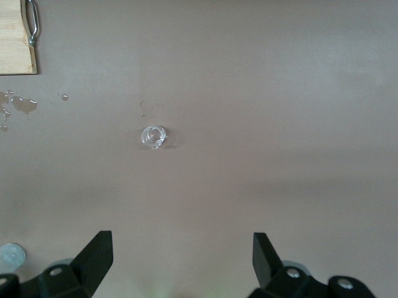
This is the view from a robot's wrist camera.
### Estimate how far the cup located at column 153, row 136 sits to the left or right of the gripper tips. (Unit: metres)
Should be 0.099m left.

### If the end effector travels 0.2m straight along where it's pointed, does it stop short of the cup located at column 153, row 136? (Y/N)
Y

